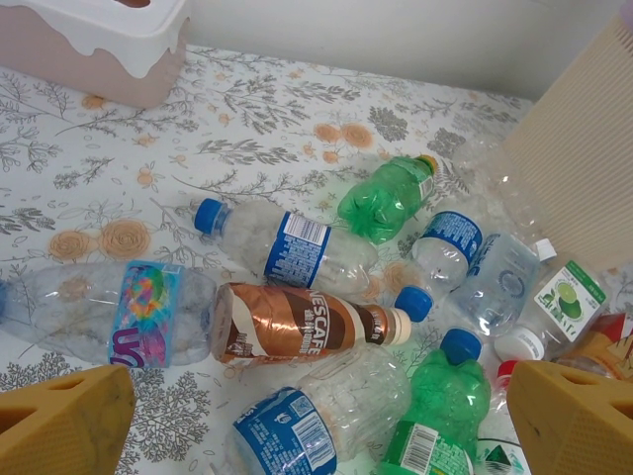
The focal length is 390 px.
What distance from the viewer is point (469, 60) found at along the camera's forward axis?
0.633 m

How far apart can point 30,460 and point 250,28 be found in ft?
1.846

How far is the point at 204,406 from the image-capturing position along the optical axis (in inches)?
11.25

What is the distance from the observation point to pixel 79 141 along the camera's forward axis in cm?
36.4

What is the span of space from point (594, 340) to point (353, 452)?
0.273 meters

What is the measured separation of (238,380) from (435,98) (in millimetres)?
487

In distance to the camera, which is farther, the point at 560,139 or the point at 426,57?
the point at 426,57

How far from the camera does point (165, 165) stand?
0.379m

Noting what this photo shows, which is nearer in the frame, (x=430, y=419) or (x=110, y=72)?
(x=430, y=419)

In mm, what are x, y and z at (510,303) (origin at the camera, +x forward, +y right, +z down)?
(354, 182, 60)

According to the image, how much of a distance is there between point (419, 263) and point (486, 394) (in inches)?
4.77

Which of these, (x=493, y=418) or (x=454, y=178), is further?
(x=454, y=178)

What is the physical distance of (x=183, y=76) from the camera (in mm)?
445

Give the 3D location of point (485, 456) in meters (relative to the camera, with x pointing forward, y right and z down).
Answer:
(0.281, 0.126, 0.160)

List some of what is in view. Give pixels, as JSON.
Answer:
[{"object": "clear blue-labelled bottle", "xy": [326, 416]}]

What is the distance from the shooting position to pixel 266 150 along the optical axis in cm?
42.7

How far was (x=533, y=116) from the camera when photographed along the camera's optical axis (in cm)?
45.5

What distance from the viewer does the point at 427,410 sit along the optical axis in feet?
0.943
